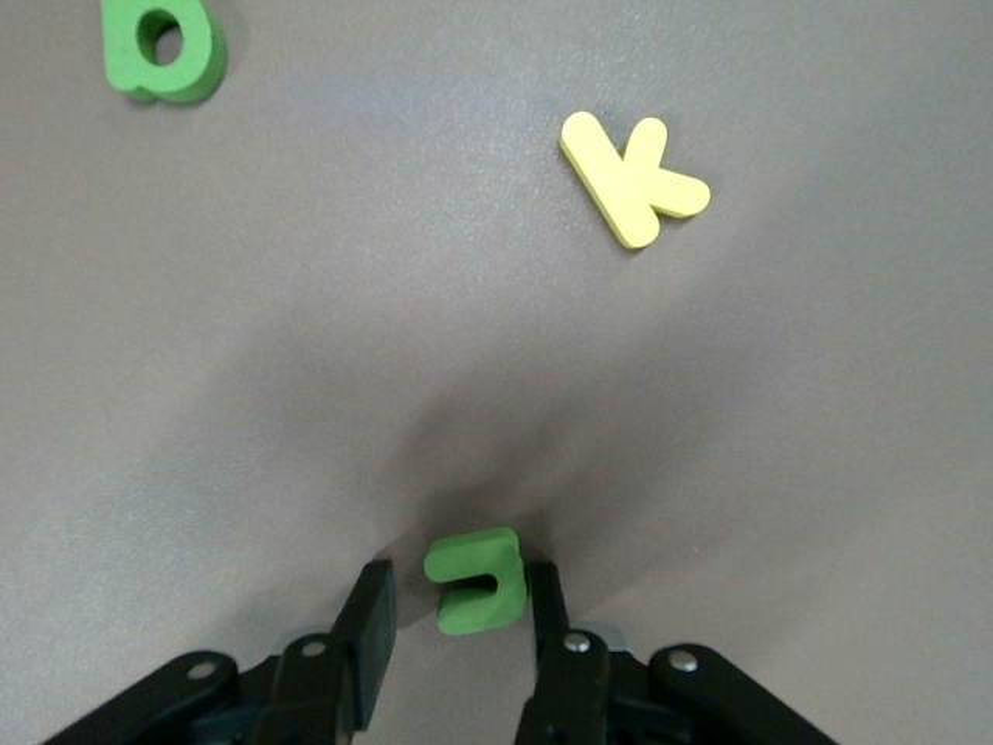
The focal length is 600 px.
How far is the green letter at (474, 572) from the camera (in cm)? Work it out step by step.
True span ≈ 2.4 cm
Edges: (466, 534), (488, 630)
Span in pixels = √((488 − 466)² + (630 − 534)²) = 98 px
Depth = focal length × true span ÷ span in pixels = 600 × 2.4 ÷ 98 = 14.7 cm
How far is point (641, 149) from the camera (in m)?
0.134
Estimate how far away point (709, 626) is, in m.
0.157
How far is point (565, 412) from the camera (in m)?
0.150
